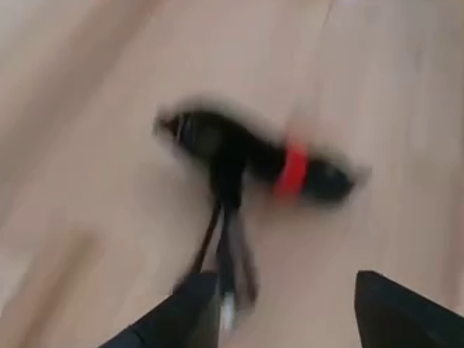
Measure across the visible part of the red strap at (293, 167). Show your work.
Actual size ≈ 2.7 cm
Opposite edges: (285, 196), (300, 148)
Size in the image = sqrt((300 - 285)^2 + (196 - 148)^2) = 50 px
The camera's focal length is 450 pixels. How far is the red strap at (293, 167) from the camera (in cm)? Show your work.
Distance from the camera = focal length * actual size / size in the image = 450 * 2.7 / 50 = 24.3 cm
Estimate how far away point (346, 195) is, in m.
0.271
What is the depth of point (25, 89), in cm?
24.0
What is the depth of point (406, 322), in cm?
8.0
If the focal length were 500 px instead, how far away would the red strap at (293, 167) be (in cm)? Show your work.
Distance from the camera = focal length * actual size / size in the image = 500 * 2.7 / 50 = 27.0 cm
